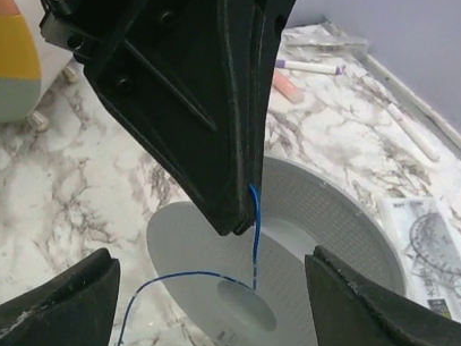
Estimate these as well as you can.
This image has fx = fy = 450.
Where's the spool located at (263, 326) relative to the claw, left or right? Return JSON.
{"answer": "right"}
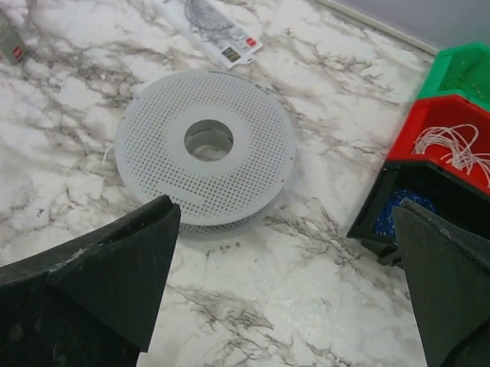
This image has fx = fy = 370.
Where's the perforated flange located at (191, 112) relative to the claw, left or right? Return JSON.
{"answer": "left"}
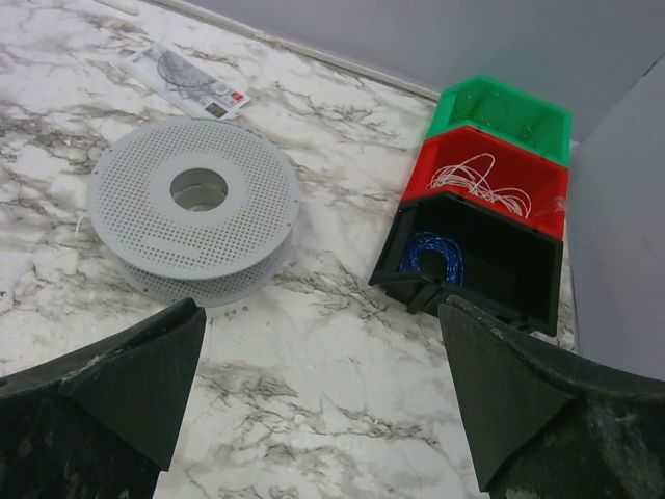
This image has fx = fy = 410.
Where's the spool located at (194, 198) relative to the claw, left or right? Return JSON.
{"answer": "left"}
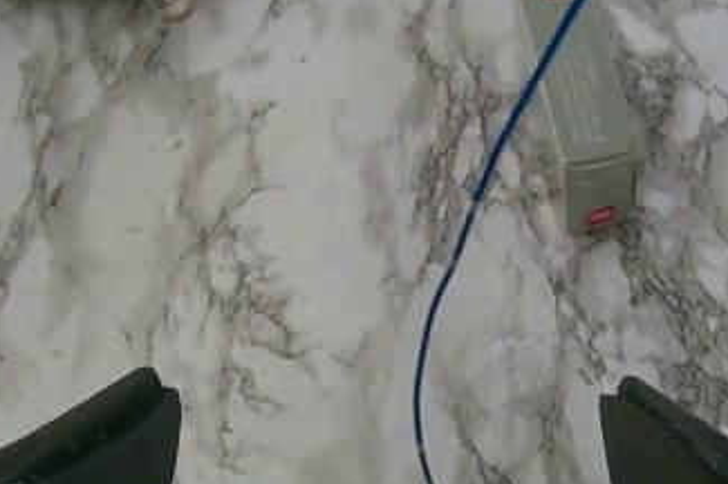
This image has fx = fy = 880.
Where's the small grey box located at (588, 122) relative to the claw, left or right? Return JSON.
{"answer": "right"}
